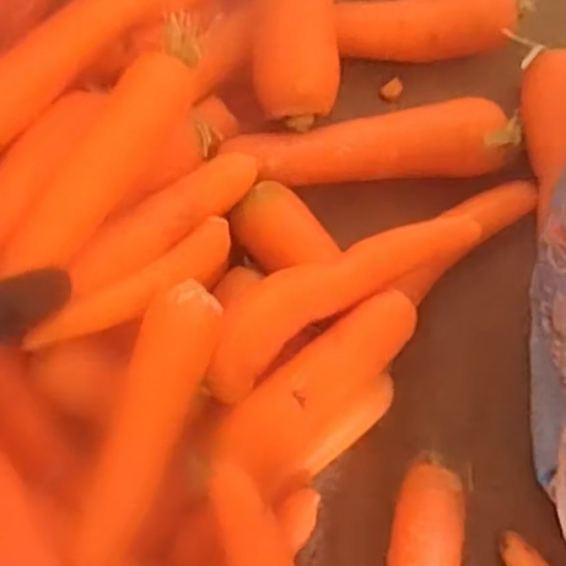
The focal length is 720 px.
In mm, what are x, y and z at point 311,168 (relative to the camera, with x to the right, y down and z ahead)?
(21, -85, 530)

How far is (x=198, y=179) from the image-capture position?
0.482 m

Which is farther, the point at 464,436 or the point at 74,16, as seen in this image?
the point at 464,436

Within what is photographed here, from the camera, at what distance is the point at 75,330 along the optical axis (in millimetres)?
423

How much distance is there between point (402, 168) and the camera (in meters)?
0.535

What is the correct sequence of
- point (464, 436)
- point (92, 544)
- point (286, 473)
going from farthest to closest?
point (464, 436) > point (286, 473) > point (92, 544)

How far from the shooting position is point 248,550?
419 millimetres

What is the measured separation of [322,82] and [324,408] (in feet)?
0.773

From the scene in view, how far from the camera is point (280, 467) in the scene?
1.503ft

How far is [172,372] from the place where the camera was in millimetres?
419

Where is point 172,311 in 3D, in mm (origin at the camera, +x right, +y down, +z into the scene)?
(-65, 16, 417)

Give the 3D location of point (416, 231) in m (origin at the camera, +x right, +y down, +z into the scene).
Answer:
(0.088, -0.035, 0.481)

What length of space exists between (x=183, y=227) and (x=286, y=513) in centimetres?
19.5

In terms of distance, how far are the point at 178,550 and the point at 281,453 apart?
0.316ft

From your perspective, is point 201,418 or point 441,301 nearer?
point 201,418

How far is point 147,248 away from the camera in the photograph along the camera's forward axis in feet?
1.488

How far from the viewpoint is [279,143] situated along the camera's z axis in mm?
532

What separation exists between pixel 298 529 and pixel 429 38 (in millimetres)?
378

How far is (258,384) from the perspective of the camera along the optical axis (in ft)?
1.481

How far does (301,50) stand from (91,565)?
0.364 m

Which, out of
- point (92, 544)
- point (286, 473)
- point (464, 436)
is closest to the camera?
point (92, 544)

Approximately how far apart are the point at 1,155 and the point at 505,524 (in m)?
0.420
